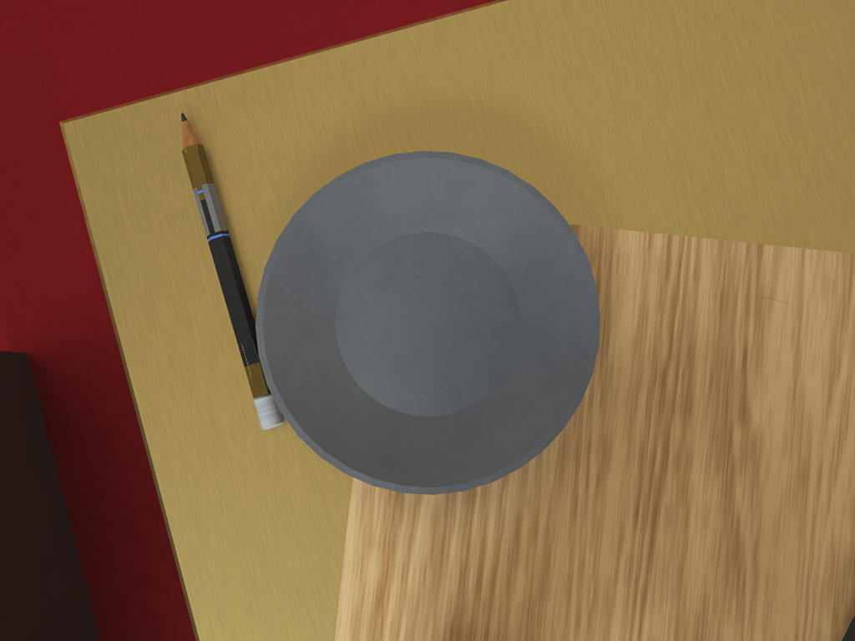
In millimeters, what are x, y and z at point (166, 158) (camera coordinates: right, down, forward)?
(-116, -72, 491)

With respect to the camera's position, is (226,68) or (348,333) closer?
(348,333)

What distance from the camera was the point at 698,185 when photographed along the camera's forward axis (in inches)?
19.25

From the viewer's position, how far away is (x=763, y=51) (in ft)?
1.62

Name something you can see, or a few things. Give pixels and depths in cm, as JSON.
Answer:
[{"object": "plate", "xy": [427, 322], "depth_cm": 48.1}]

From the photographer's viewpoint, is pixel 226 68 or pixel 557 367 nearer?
pixel 557 367

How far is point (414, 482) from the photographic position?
0.46 metres

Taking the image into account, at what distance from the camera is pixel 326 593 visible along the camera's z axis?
0.48 m

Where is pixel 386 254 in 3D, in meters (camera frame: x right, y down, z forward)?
(-0.018, -0.029, 0.483)

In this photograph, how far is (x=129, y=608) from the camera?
1.29m

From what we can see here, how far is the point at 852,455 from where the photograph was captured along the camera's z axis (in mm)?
481

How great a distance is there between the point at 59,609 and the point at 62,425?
0.728 feet

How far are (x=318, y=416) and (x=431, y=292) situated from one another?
7.3cm

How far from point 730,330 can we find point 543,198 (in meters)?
0.10

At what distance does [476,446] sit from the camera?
1.536 ft

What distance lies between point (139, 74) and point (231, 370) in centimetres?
93.8

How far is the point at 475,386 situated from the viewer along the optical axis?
18.88 inches

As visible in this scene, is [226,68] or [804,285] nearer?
[804,285]
